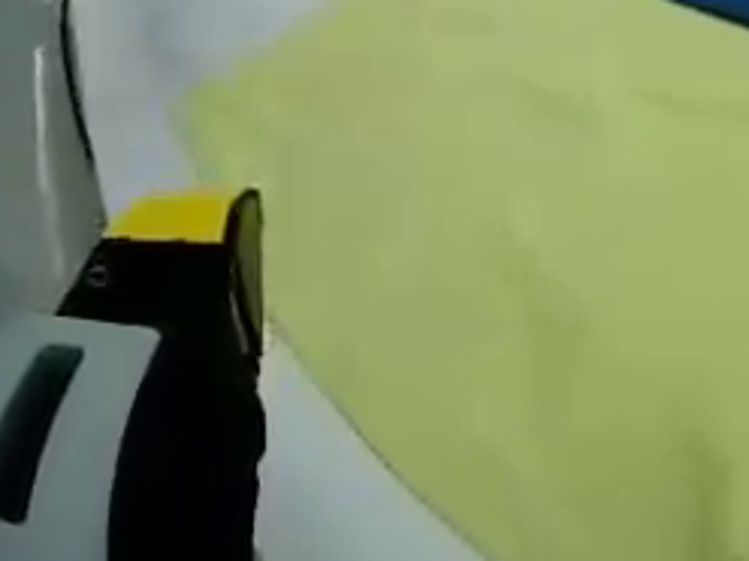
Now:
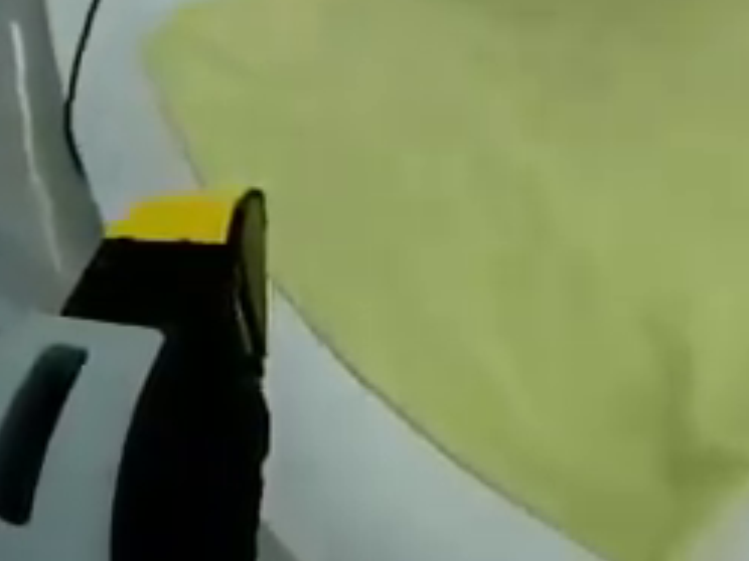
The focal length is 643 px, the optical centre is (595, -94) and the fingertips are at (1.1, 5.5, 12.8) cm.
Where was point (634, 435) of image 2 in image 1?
[662, 543]
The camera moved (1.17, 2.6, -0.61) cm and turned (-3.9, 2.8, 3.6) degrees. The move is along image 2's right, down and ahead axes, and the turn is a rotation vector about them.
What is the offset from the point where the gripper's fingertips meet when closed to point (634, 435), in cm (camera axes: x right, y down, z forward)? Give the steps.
In image 1: (662, 543)
Lens distortion: too large to triangulate
Estimated depth ≈ 13.0 cm
Right of the camera ≈ 1.1 cm
Down from the camera ≈ 14.3 cm
From the fingertips = (right, down, depth) - fingertips = (1.1, 14.3, 13.0) - (1.1, 5.5, 12.8) = (0.0, 8.8, 0.2) cm
Would closing now pinch that exact spot? no
